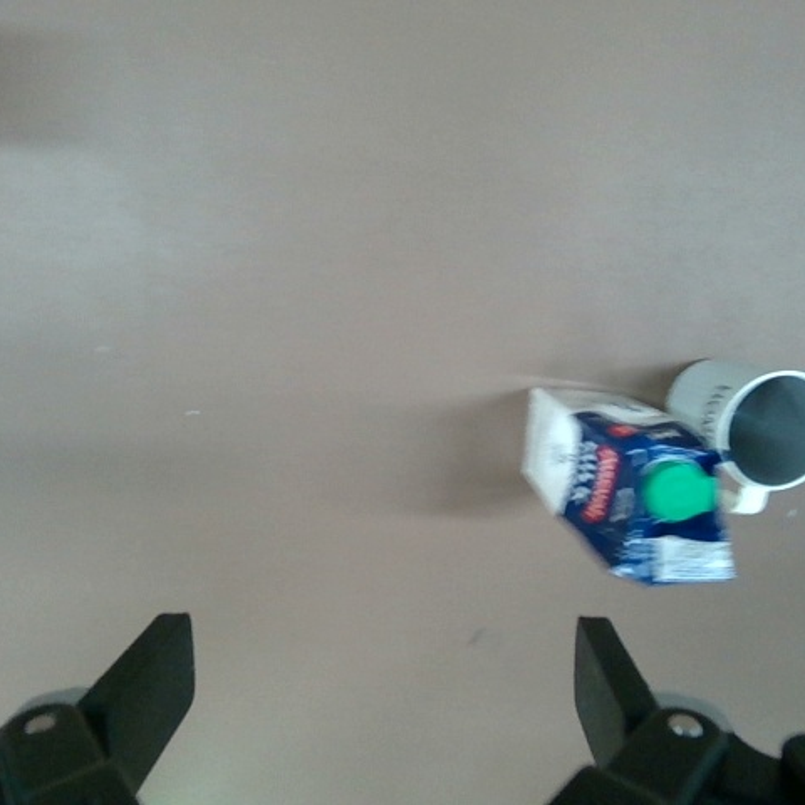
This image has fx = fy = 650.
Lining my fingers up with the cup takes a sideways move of 28cm to the right.
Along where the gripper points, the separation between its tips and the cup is 34cm.
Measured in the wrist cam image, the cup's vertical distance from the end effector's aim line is 2cm up.
